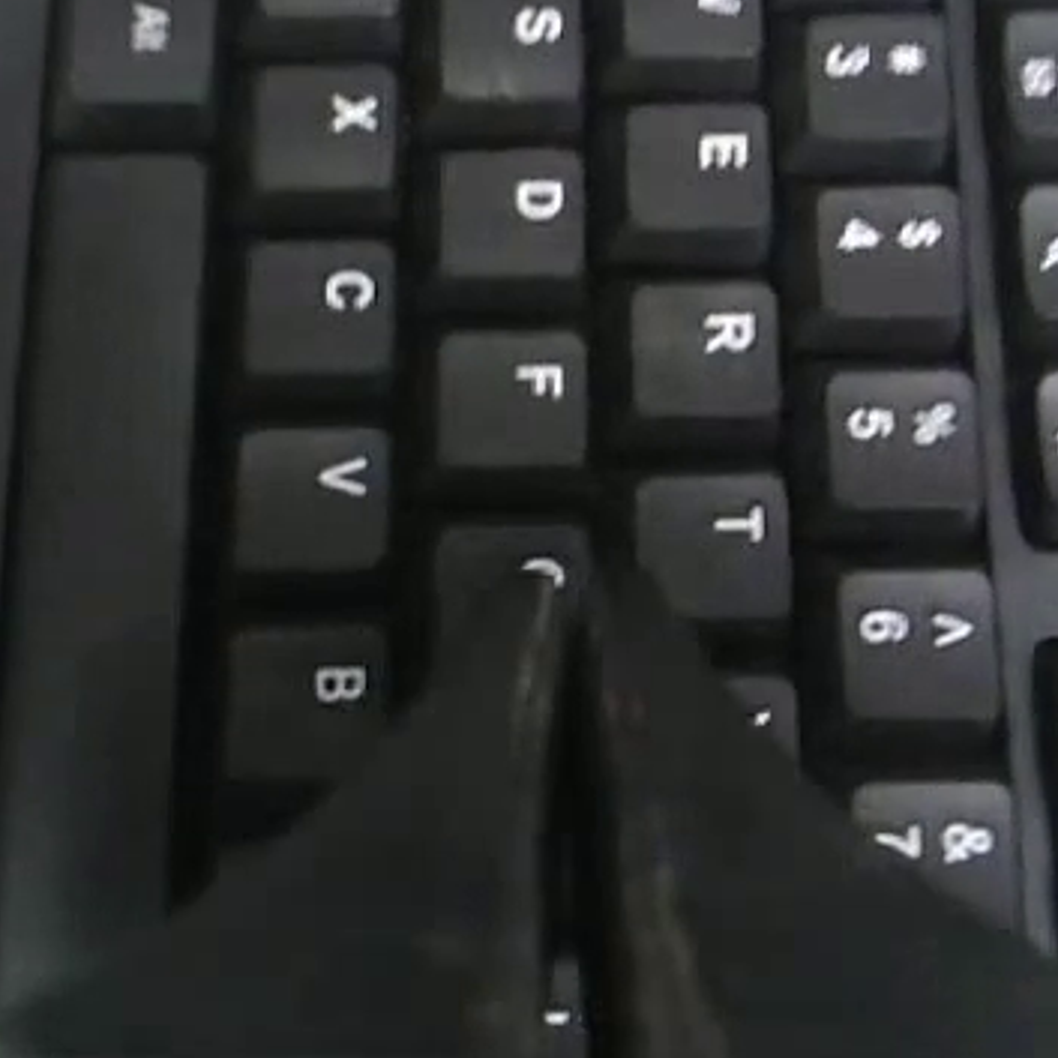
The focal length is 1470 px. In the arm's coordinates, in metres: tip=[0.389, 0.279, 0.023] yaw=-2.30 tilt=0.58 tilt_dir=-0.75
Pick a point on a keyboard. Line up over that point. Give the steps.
Keyboard: at (484, 130)
Spot straight below the gripper: (563, 746)
Gap right in the image ≈ -0.009 m
Gap up in the image ≈ 0.061 m
Image right, in the arm's axes = (cos(yaw), sin(yaw)) = (cos(-2.30), sin(-2.30)) = (-0.666, -0.746)
Image up, in the arm's axes = (-sin(yaw), cos(yaw)) = (0.746, -0.666)
Move = gap right · image right + gap up · image up = -0.009 · (-0.666, -0.746) + 0.061 · (0.746, -0.666) = (0.051, -0.034) m
New position = tip + move = (0.389, 0.279) + (0.051, -0.034) = (0.440, 0.245) m
Length of the move = √(0.051² + (-0.034)²) = 0.061 m
Lined up already (within 0.02 m)? 0.061 ≥ 0.02, so no
